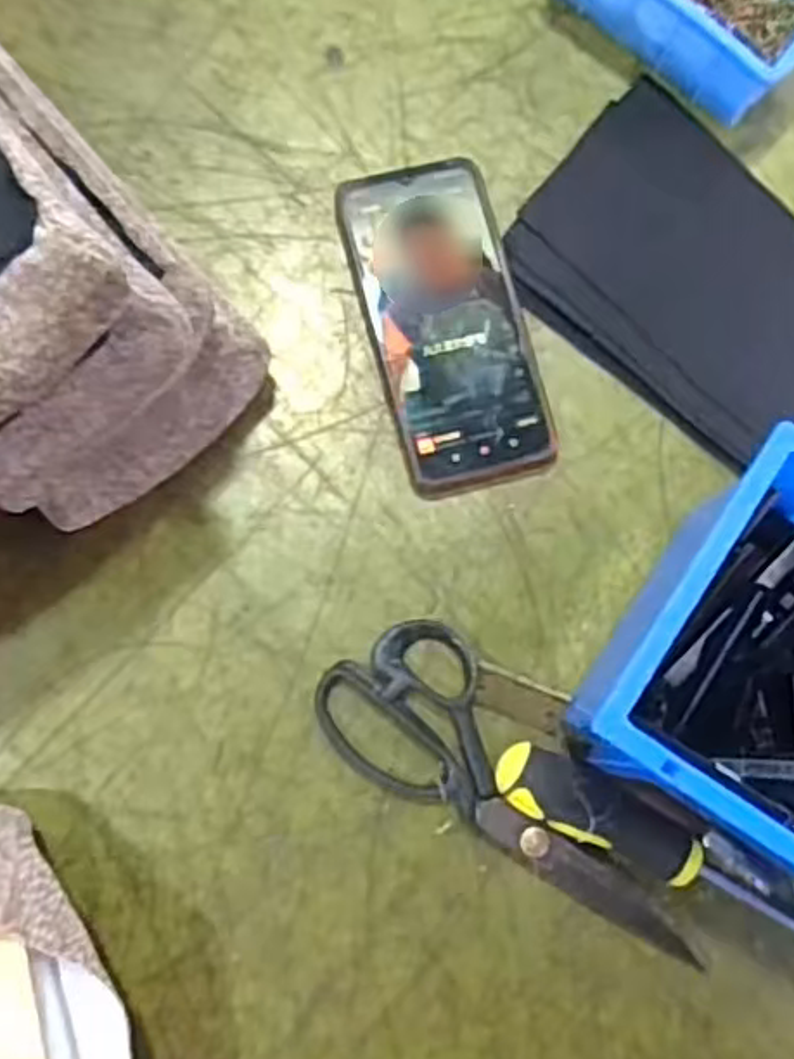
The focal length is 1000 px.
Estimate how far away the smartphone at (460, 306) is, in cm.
50.9
